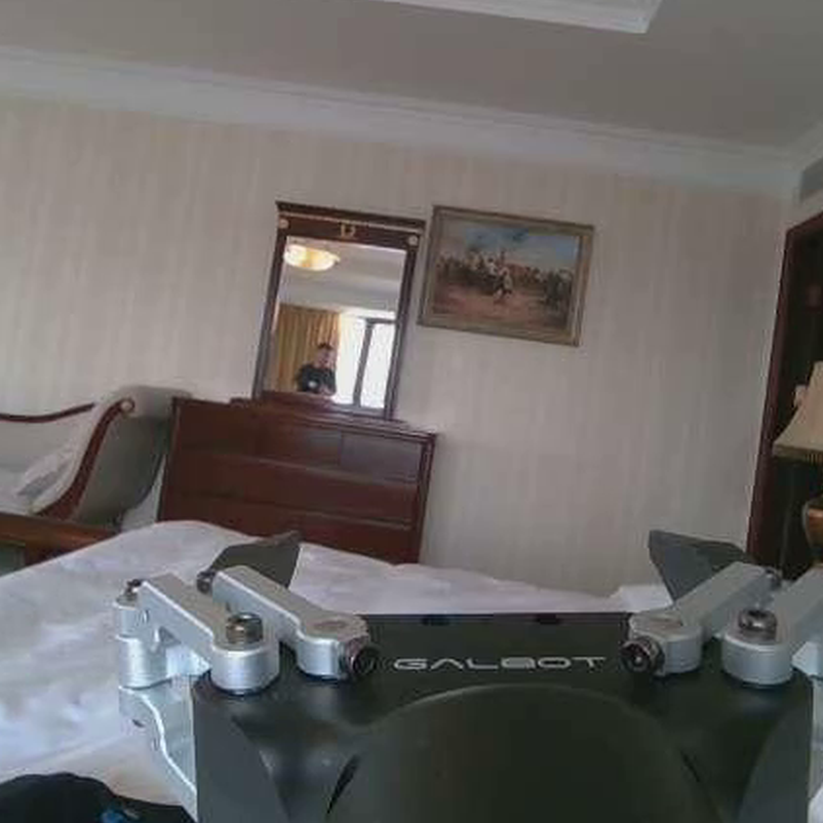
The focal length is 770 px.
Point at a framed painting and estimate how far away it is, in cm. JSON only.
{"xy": [506, 274], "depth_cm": 372.5}
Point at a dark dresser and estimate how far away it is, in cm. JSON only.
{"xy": [256, 467], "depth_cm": 326.1}
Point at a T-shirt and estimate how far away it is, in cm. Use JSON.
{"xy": [311, 379], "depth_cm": 371.0}
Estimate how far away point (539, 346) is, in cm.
370.9
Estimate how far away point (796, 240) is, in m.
3.525
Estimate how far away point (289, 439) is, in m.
3.269
